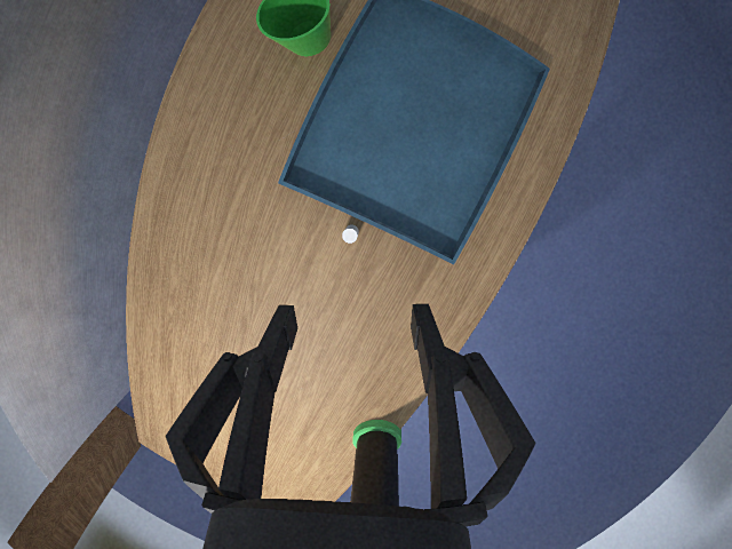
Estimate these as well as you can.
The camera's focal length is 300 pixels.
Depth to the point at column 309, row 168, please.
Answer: about 35.9 cm
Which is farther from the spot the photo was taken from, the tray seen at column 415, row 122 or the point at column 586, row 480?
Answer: the point at column 586, row 480
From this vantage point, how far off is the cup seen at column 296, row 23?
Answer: about 28.7 cm
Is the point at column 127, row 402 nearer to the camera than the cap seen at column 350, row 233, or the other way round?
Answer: the cap seen at column 350, row 233
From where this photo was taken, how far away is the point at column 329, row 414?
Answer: about 49.9 cm
